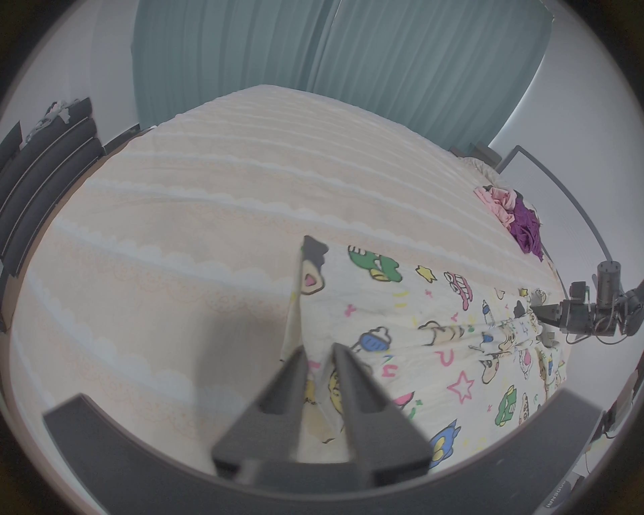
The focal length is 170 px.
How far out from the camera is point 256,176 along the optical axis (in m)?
0.18

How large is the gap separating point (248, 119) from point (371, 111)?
4.160 feet

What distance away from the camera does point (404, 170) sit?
1.061 feet

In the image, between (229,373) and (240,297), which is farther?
(240,297)

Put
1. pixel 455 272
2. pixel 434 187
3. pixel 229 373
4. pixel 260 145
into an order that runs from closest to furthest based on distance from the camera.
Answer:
pixel 229 373 < pixel 455 272 < pixel 260 145 < pixel 434 187

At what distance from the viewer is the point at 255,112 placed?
1.103 ft

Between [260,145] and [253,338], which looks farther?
[260,145]

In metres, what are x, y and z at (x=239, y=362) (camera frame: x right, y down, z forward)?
(-0.046, 0.060, 0.084)

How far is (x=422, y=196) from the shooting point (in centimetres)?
27.3

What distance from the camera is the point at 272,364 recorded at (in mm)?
89

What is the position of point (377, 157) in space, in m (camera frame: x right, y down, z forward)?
(0.119, -0.209, 0.322)

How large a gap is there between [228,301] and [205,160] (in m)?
0.19

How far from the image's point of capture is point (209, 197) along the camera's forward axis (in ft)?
0.48

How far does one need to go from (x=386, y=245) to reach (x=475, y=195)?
1.941 feet

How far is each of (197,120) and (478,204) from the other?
0.78 meters

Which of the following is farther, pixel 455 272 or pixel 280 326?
pixel 455 272

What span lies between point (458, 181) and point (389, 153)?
332mm

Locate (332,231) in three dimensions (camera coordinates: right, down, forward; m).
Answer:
(0.011, -0.024, 0.162)

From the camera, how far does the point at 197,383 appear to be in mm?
70

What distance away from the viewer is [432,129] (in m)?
1.13

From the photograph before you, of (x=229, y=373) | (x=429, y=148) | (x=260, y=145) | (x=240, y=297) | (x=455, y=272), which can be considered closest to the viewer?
(x=229, y=373)

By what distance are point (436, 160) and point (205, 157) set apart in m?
0.75

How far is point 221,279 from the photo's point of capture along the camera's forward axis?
109 mm
